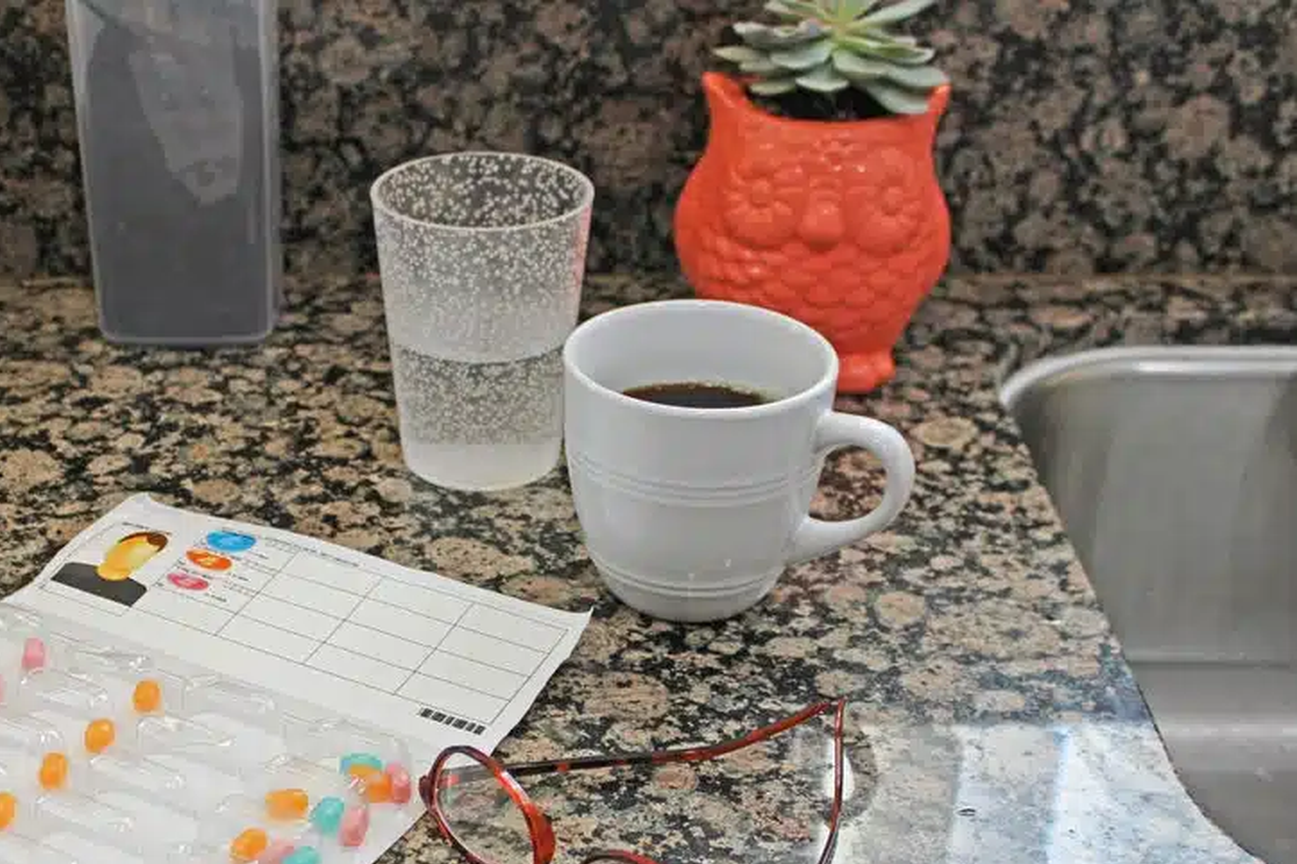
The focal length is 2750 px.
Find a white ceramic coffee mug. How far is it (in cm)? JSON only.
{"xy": [710, 465], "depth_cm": 89.7}
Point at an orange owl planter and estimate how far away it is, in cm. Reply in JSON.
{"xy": [819, 223], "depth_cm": 102.8}
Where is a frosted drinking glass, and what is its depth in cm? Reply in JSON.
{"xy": [482, 311], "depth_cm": 99.0}
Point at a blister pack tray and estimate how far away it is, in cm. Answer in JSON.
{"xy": [38, 845], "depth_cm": 84.1}
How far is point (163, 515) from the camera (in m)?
1.00
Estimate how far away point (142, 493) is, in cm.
102.0
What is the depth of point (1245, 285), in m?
1.15
